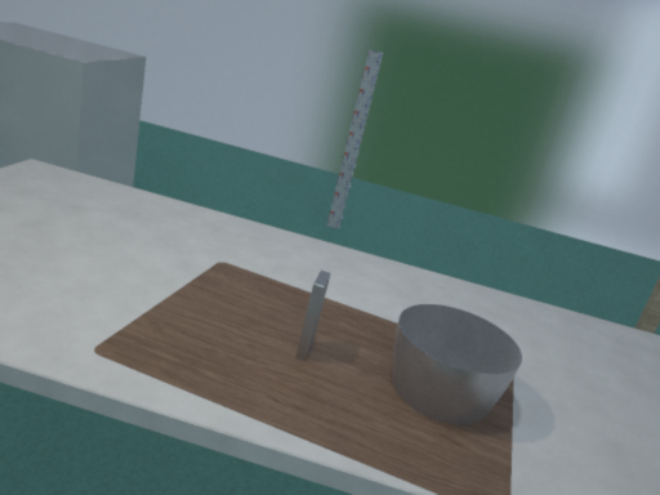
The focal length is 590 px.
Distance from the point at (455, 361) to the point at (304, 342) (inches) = 9.0
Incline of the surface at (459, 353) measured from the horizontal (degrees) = 77
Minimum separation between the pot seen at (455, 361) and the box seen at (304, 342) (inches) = 4.1
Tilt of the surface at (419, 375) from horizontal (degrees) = 81
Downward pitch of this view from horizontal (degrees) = 22
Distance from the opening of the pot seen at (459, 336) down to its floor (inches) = 3.4
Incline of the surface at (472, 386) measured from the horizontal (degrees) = 83
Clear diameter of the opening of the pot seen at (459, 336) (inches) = 6.3
